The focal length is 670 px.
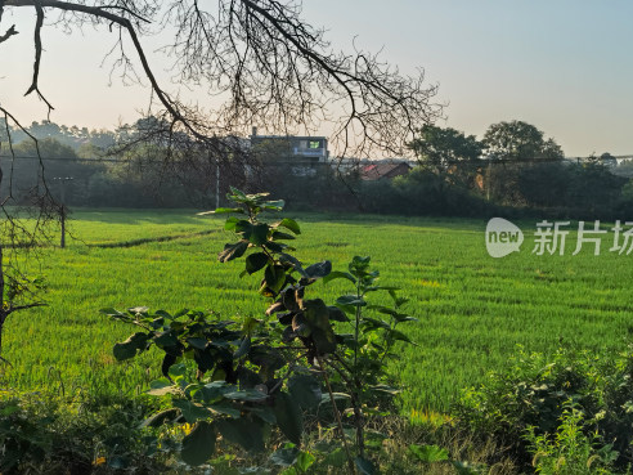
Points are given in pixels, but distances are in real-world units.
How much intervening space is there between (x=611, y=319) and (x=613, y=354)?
7.19 metres

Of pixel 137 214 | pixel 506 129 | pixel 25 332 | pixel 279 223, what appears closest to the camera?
pixel 279 223

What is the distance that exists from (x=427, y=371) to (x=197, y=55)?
423 cm

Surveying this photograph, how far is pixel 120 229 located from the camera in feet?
100

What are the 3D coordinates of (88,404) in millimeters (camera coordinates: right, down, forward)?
(-993, 729, 2823)

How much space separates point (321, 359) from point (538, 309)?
35.2ft

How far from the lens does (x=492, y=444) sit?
439 cm

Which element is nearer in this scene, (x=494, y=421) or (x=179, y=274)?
(x=494, y=421)

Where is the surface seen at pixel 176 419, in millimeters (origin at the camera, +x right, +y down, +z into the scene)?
(-363, 472, 1706)

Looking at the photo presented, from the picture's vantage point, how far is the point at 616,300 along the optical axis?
1326 centimetres

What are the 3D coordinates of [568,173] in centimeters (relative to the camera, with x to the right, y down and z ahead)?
(1732, -446, 4794)

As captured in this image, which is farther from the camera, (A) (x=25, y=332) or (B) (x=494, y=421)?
(A) (x=25, y=332)

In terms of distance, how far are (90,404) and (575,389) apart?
3.09m

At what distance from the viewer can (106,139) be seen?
463 centimetres

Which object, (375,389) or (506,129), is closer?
(375,389)

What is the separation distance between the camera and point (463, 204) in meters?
47.5

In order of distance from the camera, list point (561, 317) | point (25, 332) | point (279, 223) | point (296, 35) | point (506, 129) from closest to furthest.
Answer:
point (279, 223) < point (296, 35) < point (25, 332) < point (561, 317) < point (506, 129)

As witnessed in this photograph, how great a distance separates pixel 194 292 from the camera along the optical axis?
12.7 metres

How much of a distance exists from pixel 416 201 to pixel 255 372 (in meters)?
46.9

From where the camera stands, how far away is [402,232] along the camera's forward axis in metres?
33.1

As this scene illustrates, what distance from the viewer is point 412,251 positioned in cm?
2335

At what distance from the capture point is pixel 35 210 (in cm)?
449

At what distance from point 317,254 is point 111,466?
1858 cm
